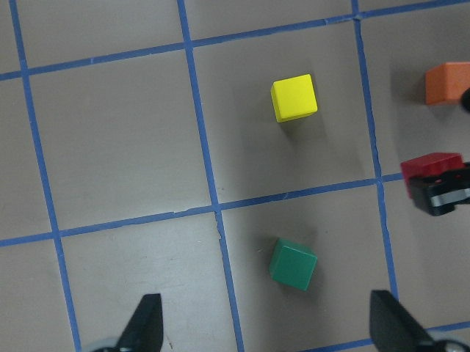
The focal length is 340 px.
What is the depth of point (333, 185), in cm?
49.7
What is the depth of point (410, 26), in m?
0.486
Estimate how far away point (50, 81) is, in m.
0.489
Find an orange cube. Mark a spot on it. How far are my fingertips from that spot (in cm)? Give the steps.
Where the fingertips would meet: pixel (263, 298), depth: about 16.0 cm
Orange cube: pixel (448, 80), depth: about 44.4 cm
Ahead = object depth - fingertip depth = 44.4 - 16.0 = 28.4 cm
Right of the fingertips: about 26.4 cm
Down from the fingertips: about -18.3 cm
Distance = sqrt(ahead^2 + right^2 + down^2) = sqrt(28.4^2 + 26.4^2 + (-18.3)^2) = 42.9 cm
